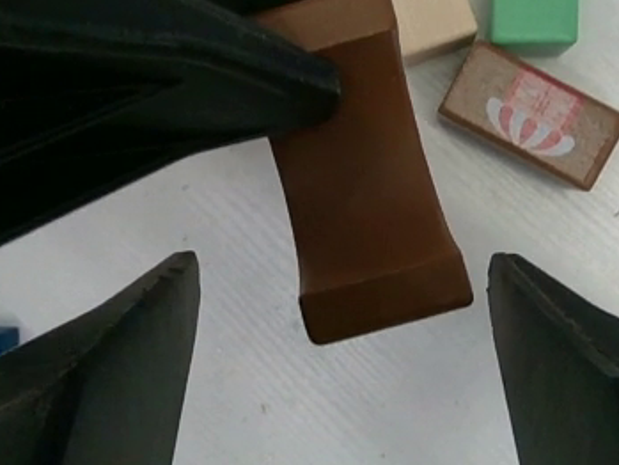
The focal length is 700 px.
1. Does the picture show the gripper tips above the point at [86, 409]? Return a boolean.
true
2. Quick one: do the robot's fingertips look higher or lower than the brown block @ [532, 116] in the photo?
lower
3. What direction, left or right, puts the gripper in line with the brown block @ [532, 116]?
right
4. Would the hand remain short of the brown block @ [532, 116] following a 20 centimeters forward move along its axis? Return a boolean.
false
